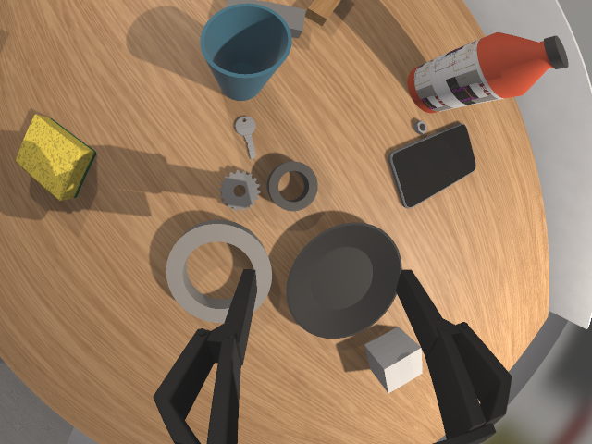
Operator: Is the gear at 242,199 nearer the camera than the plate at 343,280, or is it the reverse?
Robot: the gear
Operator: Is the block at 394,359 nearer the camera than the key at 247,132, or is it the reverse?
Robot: the key
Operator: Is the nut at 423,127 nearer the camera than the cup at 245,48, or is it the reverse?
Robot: the cup
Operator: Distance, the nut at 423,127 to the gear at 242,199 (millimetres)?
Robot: 249 mm
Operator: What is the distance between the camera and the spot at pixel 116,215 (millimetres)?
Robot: 242 mm
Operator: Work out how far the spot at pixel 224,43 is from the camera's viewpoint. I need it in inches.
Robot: 7.5 in
